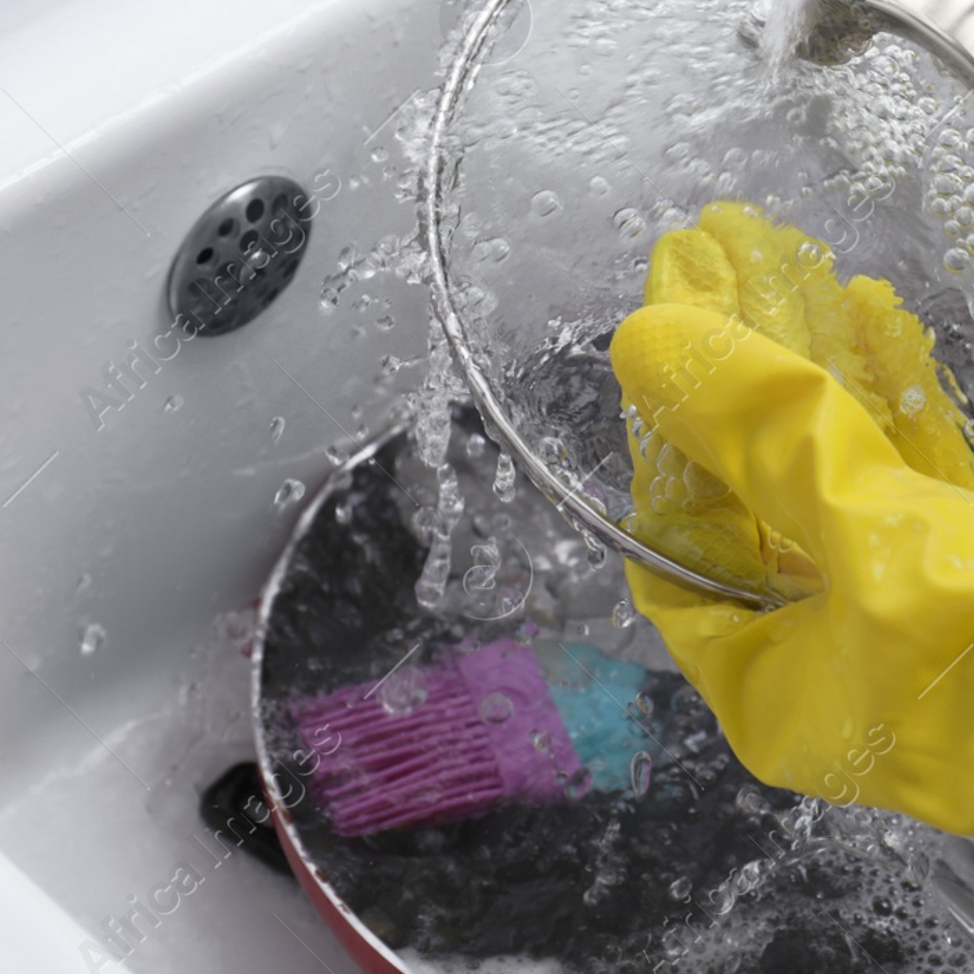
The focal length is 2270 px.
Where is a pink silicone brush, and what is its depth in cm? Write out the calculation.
Location: (470, 733)
Edge pixels: (309, 777), (642, 685)
Apparent span = √((642 − 309)² + (777 − 685)²) = 345 px
True span ≈ 10.0 cm
Depth = focal length × true span / apparent span = 2270 × 10.0 / 345 = 65.8 cm
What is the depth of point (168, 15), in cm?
61.4
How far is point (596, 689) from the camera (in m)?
0.67
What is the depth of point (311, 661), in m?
0.68
